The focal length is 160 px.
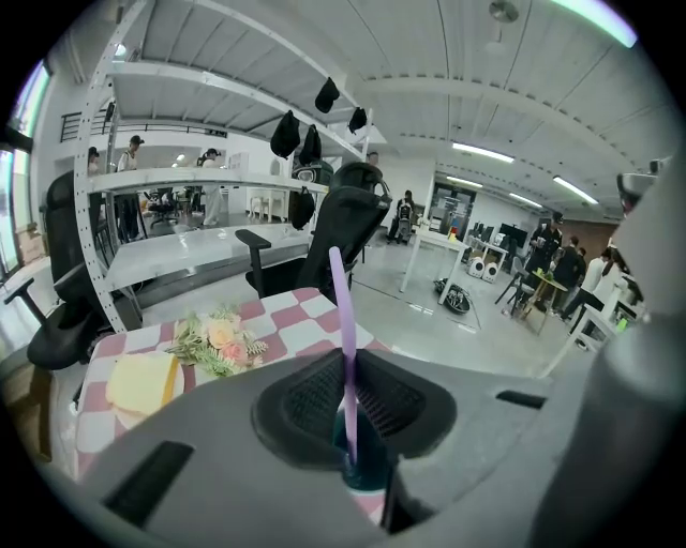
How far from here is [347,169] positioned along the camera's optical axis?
20.52 inches

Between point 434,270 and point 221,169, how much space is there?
3.255m

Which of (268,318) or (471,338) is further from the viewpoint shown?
(471,338)

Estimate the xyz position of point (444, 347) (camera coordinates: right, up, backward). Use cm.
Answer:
(84.9, -65.7, -117.8)

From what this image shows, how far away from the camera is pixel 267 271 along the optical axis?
98.3 centimetres

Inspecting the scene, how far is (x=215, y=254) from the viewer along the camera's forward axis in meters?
0.650

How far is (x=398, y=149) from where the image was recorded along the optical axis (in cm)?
349.2

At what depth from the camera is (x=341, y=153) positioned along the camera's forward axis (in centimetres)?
137.6

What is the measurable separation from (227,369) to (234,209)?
5.096 metres

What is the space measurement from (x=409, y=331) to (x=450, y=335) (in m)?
0.435

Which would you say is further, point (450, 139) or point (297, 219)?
point (450, 139)

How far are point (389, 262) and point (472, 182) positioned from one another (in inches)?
161.89

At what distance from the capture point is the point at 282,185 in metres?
0.849

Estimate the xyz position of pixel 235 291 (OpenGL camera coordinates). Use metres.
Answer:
(-0.877, -0.167, -1.140)

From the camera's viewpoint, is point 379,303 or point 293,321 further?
point 379,303

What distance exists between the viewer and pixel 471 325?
4.796ft

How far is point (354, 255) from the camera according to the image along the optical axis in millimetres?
918

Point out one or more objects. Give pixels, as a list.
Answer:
- teal cup (362, 462)
- purple straw (346, 313)
- yellow block (139, 381)
